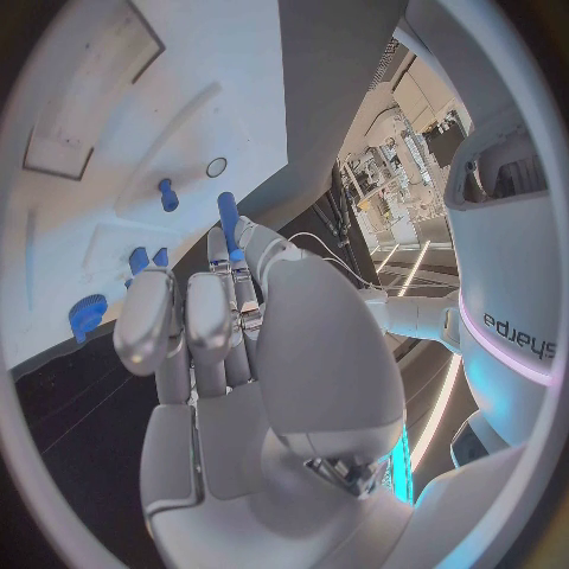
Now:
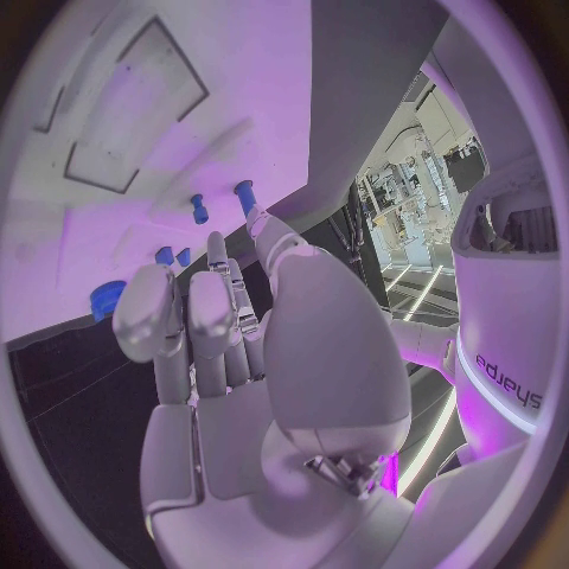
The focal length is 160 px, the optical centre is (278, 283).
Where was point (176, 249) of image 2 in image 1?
[151, 250]
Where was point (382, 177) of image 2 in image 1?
[363, 161]
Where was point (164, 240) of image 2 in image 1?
[136, 239]
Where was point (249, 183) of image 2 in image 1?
[222, 161]
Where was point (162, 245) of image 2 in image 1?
[135, 247]
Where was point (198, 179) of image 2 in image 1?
[165, 160]
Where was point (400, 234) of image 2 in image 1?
[385, 215]
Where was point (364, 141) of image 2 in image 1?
[343, 113]
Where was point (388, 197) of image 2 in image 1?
[370, 180]
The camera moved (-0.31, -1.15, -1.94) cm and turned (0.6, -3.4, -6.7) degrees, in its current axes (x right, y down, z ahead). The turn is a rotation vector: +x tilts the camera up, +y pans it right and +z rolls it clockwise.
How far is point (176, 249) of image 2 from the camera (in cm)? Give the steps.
Match in image 1: (151, 250)
Lens distortion: too large to triangulate
Estimated depth ~ 18.5 cm
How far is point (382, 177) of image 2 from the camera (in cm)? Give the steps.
Match in image 1: (363, 161)
Lens distortion: too large to triangulate
Estimated depth ~ 248.8 cm
